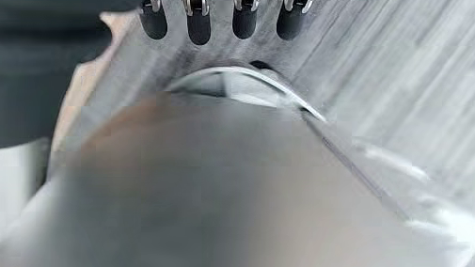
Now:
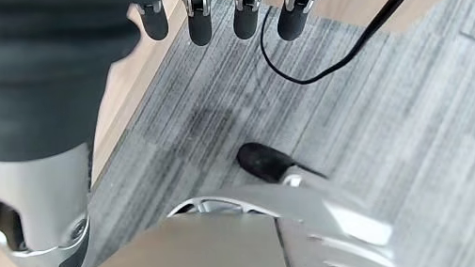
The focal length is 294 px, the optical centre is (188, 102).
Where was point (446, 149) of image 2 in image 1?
[449, 81]
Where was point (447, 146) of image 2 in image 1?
[450, 79]
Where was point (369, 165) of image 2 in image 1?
[371, 92]
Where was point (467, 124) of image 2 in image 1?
[474, 59]
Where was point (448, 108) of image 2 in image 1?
[460, 41]
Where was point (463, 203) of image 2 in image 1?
[452, 134]
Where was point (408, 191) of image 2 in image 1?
[404, 119]
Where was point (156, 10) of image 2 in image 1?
on the gripper
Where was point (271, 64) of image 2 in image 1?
out of view
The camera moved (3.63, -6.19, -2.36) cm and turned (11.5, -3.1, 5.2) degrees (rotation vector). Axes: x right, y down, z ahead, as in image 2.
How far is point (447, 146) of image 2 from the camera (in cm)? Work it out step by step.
Same point in image 1: (450, 79)
Lens distortion: small
With the camera's turn undone = (450, 79) rotated by (-11.5, 3.1, -5.2) degrees = (478, 113)
Shift in y = 113 − 146 = -33 px
Pixels from centre = 113 − 102 = 11 px
Depth = (focal length × move down − pixels from centre × move ahead) ÷ shift = (294 × (-6.19) − 11 × (-2.36)) ÷ (-33) = (-1819.86 − (-25.96)) ÷ (-33) = -1793.9 ÷ (-33) = 54.4 cm
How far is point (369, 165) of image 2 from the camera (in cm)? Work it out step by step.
Same point in image 1: (371, 92)
Lens distortion: small
With the camera's turn undone = (371, 92) rotated by (-11.5, 3.1, -5.2) degrees = (396, 134)
Shift in y = 134 − 165 = -31 px
Pixels from centre = 134 − 102 = 32 px
Depth = (focal length × move down − pixels from centre × move ahead) ÷ shift = (294 × (-6.19) − 32 × (-2.36)) ÷ (-31) = (-1819.86 − (-75.52)) ÷ (-31) = -1744.34 ÷ (-31) = 56.3 cm
